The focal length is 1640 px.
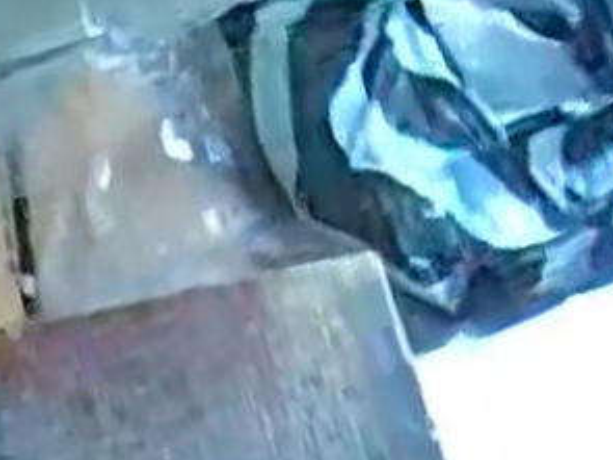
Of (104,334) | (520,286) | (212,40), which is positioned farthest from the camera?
(212,40)

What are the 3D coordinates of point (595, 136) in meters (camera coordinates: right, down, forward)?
(0.129, -0.042, 0.733)

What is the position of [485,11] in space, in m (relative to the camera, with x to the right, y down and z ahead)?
(0.083, -0.101, 0.760)

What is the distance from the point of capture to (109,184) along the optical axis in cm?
78.9

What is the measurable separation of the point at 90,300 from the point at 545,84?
23.0 centimetres

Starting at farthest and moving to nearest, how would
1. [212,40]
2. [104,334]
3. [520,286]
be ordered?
[212,40]
[520,286]
[104,334]

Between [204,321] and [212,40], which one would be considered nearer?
[204,321]

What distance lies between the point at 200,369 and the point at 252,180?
0.535 feet

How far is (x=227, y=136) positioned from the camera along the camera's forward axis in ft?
2.604

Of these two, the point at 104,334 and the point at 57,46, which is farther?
the point at 57,46

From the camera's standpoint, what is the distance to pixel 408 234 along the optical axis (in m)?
0.708

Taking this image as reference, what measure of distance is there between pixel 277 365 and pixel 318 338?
2.0 cm

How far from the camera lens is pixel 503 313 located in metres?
0.711

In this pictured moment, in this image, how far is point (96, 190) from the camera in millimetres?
787

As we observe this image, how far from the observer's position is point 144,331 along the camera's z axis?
64.5cm

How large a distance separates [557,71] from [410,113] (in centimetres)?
7.0

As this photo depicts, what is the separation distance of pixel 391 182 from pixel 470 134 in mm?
42

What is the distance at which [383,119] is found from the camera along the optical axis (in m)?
0.731

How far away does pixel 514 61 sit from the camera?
29.48 inches

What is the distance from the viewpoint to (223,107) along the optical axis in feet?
2.640

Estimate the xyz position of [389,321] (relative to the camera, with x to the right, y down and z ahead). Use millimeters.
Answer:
(33, 36, 651)

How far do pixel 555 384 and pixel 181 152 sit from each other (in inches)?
8.44

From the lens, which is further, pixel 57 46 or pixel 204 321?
pixel 57 46
